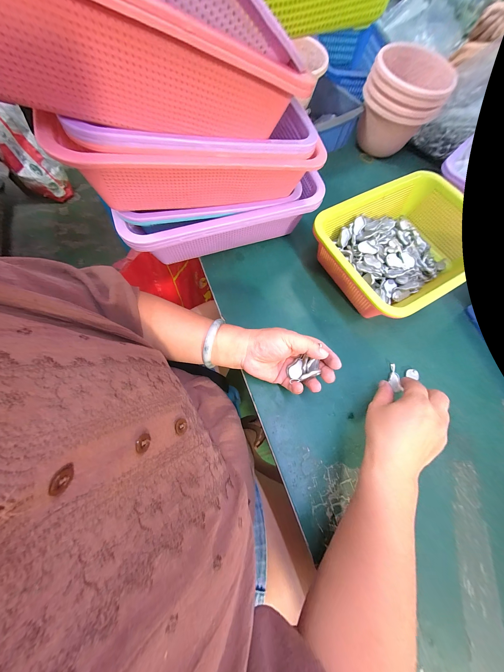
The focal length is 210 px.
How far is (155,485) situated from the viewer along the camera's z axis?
14.8 centimetres

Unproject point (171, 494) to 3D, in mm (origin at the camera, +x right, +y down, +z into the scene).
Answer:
(-57, 112, 151)

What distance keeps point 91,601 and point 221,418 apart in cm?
18.4

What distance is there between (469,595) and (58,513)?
1.376 feet

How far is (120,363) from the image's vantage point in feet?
0.558

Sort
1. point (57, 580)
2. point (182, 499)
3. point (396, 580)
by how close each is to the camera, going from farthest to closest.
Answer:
point (396, 580) > point (182, 499) > point (57, 580)

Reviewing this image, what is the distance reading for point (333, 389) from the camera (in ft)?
1.022

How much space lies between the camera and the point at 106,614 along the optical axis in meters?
0.102

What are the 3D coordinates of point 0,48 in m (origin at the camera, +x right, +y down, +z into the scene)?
(-0.159, -0.182, 0.134)

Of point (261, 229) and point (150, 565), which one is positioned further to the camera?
point (261, 229)

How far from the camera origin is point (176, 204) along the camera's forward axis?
275 mm

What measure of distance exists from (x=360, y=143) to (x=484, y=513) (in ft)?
2.283

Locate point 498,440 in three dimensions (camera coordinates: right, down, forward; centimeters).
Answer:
(34.6, 14.7, 29.8)

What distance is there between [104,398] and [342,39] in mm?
979

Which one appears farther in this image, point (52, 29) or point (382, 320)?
point (382, 320)

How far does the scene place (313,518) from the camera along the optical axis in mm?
258

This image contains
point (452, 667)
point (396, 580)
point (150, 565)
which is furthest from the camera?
point (452, 667)

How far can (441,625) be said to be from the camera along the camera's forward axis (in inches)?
9.10

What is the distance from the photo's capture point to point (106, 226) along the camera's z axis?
51.81 inches

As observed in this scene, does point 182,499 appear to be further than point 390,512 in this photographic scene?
No

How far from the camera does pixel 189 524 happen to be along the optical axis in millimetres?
143

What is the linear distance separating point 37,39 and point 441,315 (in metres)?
0.527

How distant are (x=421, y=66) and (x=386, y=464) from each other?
0.725 m
